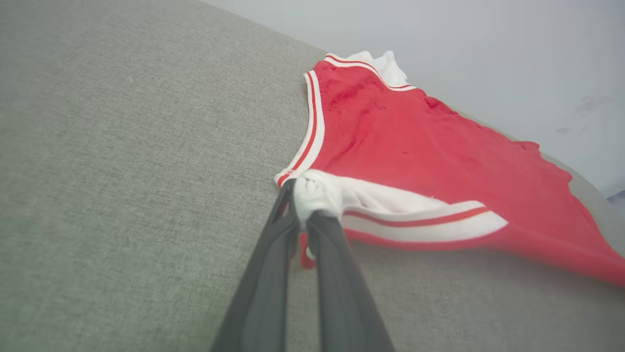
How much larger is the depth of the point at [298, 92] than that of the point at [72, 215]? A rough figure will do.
Roughly 0.14 metres.
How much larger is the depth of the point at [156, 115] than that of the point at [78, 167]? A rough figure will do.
Roughly 0.04 metres.
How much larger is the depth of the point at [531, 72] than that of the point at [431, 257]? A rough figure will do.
Roughly 0.39 metres.
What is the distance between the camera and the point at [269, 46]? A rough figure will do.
Its depth is about 0.31 metres.
